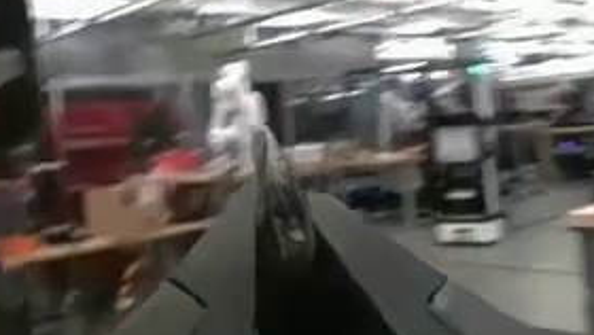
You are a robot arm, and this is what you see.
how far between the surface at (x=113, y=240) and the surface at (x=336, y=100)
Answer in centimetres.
296.8
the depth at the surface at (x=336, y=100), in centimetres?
563.7
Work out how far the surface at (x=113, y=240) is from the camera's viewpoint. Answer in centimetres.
304.2
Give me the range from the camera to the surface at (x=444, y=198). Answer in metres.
5.892
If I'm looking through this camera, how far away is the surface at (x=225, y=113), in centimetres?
347.0
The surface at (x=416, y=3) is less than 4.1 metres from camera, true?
No.
